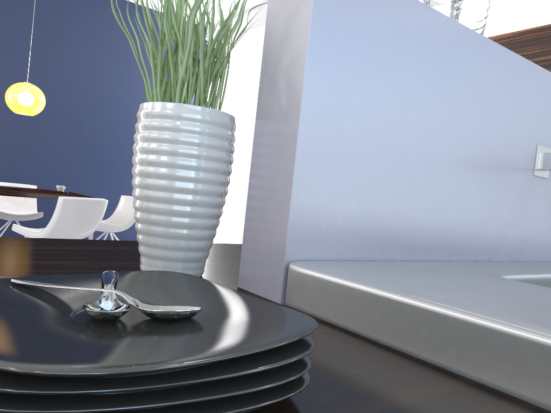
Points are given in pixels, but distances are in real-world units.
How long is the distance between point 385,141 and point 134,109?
6717 millimetres

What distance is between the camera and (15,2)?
5.91 metres

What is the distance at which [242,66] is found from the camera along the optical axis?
282 inches

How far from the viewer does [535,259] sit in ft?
3.28

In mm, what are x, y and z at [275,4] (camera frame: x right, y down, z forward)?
(0, -277, 654)

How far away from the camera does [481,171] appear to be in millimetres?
849

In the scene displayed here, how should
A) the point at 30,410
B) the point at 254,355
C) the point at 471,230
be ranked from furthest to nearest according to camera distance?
the point at 471,230, the point at 254,355, the point at 30,410

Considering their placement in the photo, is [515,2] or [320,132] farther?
[515,2]

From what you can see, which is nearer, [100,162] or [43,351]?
[43,351]

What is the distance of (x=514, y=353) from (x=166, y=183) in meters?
0.46

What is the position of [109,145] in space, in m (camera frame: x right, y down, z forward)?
(-2.34, -0.86, 6.73)

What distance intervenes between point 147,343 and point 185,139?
1.37 feet

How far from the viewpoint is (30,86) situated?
4615 millimetres

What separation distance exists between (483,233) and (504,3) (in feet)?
12.6

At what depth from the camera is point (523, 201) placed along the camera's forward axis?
95 cm

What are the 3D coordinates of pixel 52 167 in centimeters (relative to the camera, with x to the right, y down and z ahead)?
(-295, -52, 631)

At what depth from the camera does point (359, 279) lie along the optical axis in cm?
51

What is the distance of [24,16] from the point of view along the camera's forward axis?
19.6 feet

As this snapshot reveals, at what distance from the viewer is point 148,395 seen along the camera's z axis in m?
0.24

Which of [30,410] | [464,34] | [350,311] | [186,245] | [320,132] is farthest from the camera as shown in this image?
[464,34]

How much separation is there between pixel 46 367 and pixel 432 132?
0.67 metres

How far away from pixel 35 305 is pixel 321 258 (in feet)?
1.25

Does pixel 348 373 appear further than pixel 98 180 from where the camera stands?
No
